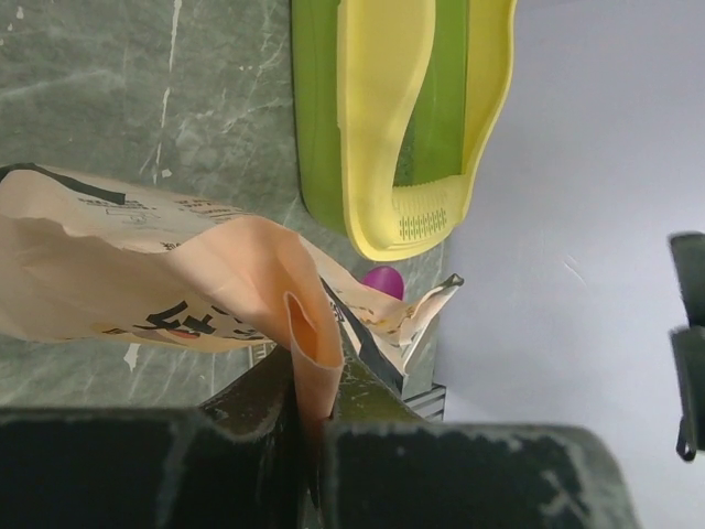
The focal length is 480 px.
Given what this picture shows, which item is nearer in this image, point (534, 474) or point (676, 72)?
point (534, 474)

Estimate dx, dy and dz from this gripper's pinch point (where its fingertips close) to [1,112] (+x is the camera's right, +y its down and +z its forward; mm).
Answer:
(-192, -105, 118)

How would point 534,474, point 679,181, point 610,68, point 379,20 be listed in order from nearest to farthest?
point 534,474 → point 379,20 → point 679,181 → point 610,68

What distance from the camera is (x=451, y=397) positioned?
0.909 m

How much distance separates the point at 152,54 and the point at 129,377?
0.239m

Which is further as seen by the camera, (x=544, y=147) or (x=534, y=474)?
(x=544, y=147)

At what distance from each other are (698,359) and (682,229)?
0.636 meters

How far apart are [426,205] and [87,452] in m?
0.533

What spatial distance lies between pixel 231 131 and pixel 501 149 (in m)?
0.614

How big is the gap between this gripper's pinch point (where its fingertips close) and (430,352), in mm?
719

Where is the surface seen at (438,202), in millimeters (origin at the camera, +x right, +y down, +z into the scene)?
(104, -75, 576)

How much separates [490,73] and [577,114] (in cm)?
32.0

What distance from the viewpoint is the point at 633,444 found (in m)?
0.740

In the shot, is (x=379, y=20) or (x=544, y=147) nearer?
(x=379, y=20)

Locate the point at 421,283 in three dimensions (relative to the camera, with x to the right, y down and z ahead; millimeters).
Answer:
(111, 31, 774)

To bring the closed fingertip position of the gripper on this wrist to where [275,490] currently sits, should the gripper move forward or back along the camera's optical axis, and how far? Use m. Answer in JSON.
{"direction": "back", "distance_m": 0.090}

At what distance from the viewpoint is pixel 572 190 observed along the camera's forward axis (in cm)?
81.3

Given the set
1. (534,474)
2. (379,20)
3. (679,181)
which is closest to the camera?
(534,474)

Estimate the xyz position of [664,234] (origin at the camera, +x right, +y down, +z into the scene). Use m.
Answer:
(0.481, -0.047, 0.736)

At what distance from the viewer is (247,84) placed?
42.0 centimetres

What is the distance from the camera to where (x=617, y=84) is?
30.91 inches

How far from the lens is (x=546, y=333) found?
0.821m

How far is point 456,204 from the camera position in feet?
1.989

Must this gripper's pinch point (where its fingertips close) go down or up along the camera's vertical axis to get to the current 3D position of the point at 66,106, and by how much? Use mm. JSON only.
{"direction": "up", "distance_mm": 119}

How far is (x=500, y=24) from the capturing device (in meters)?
0.559

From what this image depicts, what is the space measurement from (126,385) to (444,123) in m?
0.492

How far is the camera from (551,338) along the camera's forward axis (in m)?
0.816
